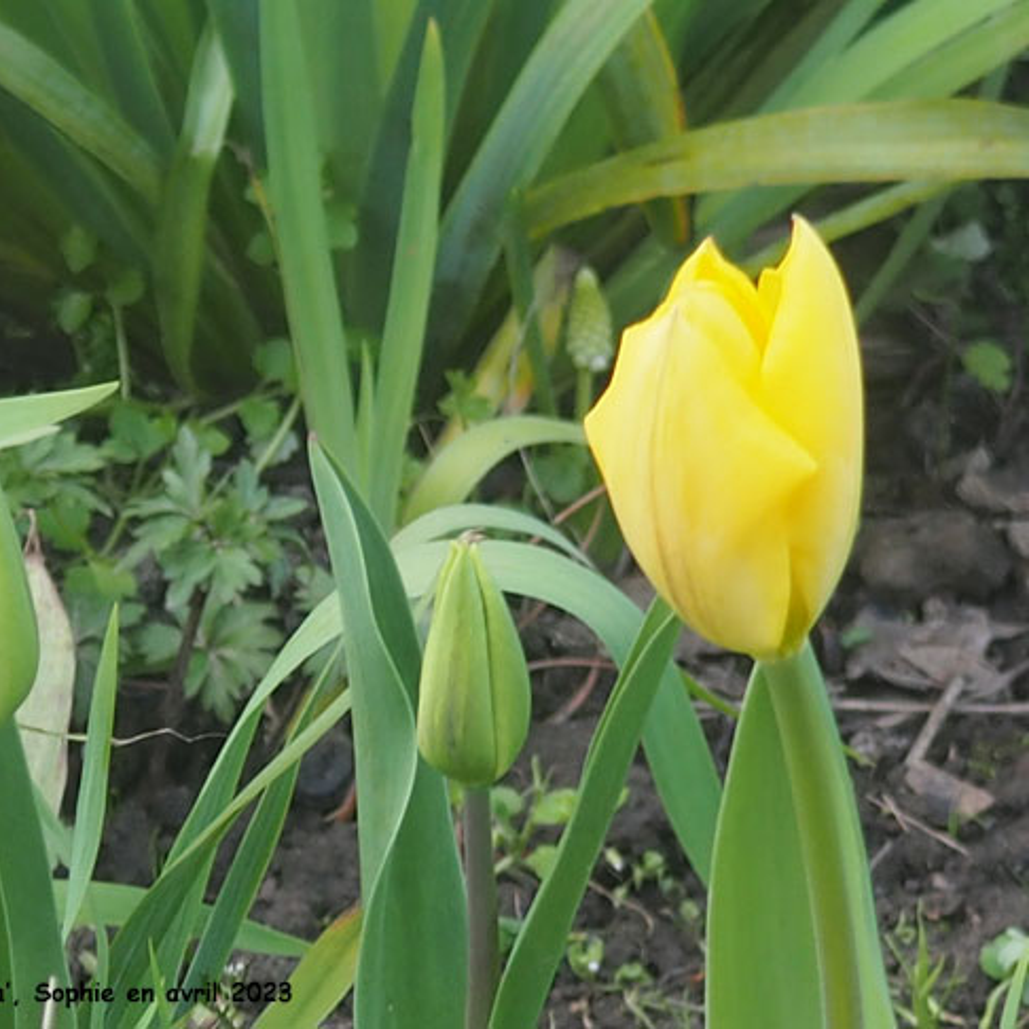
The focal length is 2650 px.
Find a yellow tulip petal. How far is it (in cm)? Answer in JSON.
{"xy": [816, 413], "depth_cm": 39.6}
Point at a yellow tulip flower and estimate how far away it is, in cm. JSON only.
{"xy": [737, 443], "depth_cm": 39.4}
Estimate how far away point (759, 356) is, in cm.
40.4
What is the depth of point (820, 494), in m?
0.399
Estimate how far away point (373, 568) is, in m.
0.515
